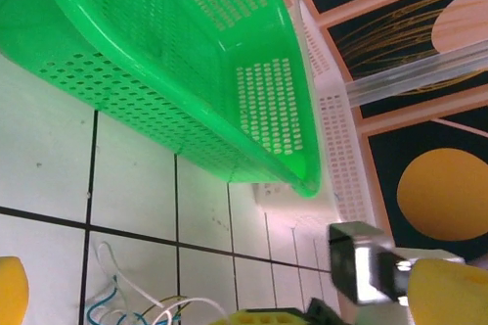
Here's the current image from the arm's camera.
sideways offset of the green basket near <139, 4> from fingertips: 7.2 cm to the left
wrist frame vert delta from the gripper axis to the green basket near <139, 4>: 2.1 cm up
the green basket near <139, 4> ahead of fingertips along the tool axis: 32.0 cm
